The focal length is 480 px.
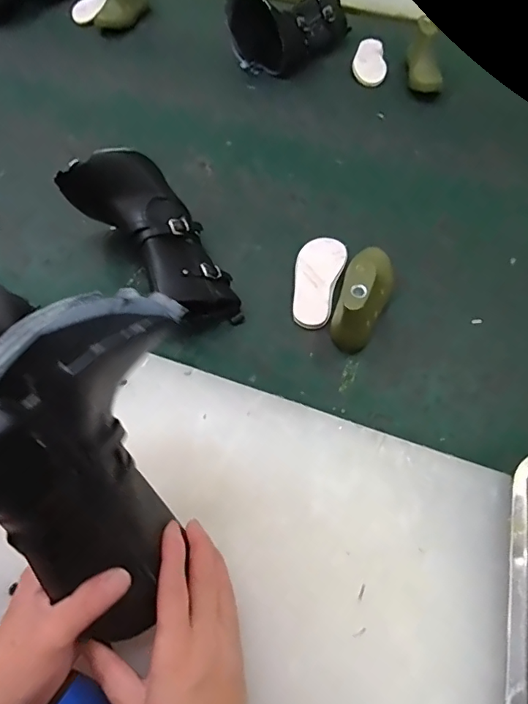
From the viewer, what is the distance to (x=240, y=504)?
0.391 m

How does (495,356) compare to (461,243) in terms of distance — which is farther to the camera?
(461,243)

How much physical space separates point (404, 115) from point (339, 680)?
2.519ft

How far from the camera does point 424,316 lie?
1.818 ft

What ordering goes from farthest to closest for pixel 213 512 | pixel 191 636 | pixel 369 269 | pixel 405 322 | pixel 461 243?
pixel 461 243
pixel 405 322
pixel 369 269
pixel 213 512
pixel 191 636

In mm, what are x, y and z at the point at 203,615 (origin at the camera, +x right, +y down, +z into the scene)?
(-38, 168, 306)

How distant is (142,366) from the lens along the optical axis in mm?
456

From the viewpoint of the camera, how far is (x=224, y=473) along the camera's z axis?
1.329 ft

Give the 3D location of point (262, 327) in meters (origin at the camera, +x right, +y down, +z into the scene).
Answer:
(-0.001, -0.028, 0.542)

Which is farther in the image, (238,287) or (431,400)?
(238,287)

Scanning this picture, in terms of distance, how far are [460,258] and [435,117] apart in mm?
310

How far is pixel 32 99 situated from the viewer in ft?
2.554

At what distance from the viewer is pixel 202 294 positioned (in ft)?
1.664

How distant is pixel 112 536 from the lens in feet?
0.936

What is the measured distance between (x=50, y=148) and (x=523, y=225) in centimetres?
66.6

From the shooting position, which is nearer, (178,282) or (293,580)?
(293,580)

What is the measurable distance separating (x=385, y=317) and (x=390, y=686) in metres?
0.353

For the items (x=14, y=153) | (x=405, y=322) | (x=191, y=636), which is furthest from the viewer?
(x=14, y=153)

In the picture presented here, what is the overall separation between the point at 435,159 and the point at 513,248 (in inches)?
7.50

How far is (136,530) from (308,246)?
406 millimetres

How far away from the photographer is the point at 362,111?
768mm

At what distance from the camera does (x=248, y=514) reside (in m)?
0.387

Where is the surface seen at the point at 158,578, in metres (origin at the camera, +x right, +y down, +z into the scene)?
(-0.067, 0.143, 0.303)
